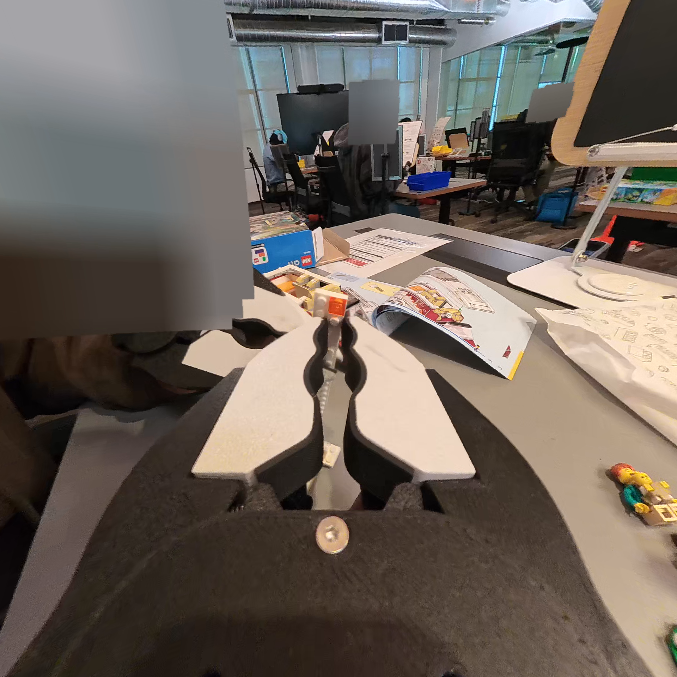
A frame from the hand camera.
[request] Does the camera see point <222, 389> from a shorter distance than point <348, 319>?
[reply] yes
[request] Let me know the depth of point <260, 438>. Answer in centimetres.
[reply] 7.1
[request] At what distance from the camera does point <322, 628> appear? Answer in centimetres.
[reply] 4.0
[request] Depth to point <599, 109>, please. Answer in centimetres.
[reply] 37.7
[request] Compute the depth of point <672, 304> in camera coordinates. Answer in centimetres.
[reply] 32.6
